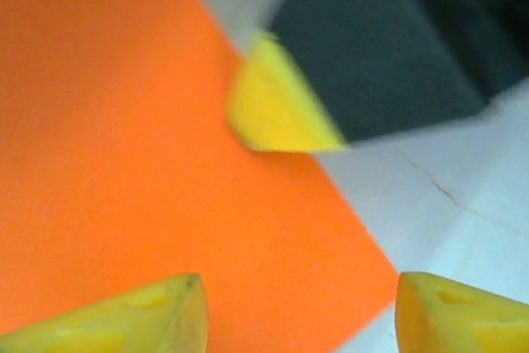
Q: What depth does the camera see the orange sheet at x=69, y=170 at in cm?
A: About 14.3 centimetres
Q: Is the orange sheet rightward of where the gripper currently is?
A: No
